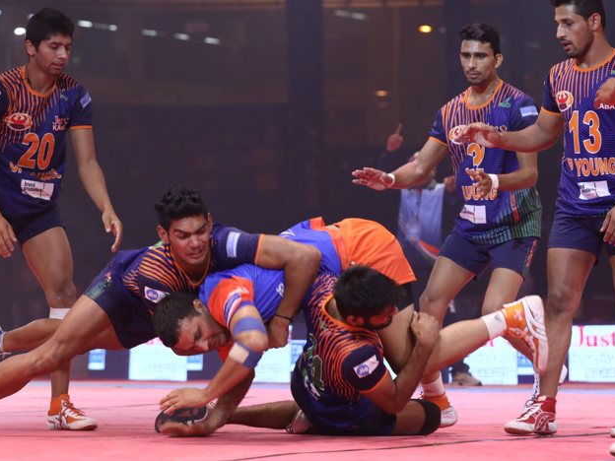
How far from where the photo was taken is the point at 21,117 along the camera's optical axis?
766cm

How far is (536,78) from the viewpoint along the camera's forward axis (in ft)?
51.6

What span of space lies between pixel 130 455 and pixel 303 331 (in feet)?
30.6

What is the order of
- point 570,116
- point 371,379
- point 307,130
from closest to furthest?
point 371,379 → point 570,116 → point 307,130

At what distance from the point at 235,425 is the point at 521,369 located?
6394mm

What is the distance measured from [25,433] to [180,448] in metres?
1.63

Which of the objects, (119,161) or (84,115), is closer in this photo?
(84,115)

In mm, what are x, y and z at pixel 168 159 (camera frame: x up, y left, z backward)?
(751, 1466, -16770)

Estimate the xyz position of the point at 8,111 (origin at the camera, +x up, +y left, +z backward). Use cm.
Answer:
(57, 143, -762)

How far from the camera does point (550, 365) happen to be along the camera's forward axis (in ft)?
22.3

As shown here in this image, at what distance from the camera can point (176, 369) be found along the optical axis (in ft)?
47.4

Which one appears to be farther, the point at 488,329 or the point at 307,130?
the point at 307,130

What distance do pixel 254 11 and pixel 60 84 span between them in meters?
9.31

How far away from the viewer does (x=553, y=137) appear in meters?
7.11

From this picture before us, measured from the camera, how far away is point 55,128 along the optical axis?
25.9 feet

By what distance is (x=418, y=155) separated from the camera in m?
8.38

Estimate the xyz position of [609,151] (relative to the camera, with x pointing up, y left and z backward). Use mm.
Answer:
(338, -1287, -6789)

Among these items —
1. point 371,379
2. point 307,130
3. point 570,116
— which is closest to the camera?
point 371,379

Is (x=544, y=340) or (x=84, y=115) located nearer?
(x=544, y=340)

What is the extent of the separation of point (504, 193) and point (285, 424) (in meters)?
1.70

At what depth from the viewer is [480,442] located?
5.70 metres

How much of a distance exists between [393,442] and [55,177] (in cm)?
298

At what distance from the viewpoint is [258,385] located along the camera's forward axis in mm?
13447
